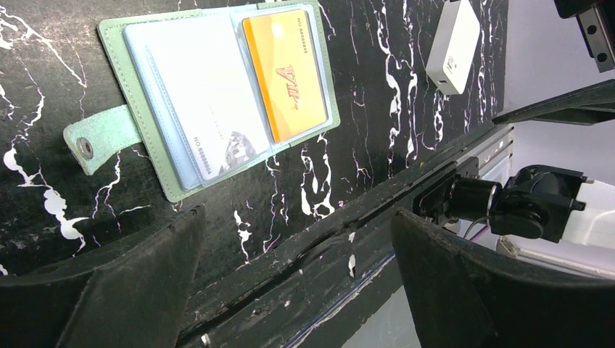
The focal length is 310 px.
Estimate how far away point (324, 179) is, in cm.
28.7
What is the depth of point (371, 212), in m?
0.352
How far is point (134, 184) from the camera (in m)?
0.179
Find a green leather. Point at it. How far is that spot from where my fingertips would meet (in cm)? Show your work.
Where the fingertips would meet: at (296, 214), depth ≈ 14.9 cm
Green leather: at (107, 128), depth ≈ 15.9 cm
Forward = object depth − fingertip depth = 15.9 − 14.9 = 1.0 cm
Right of the fingertips ≈ -9.7 cm
Down from the fingertips ≈ -4.2 cm
Distance = √(forward² + right² + down²) = √(1.0² + (-9.7)² + (-4.2)²) = 10.6 cm
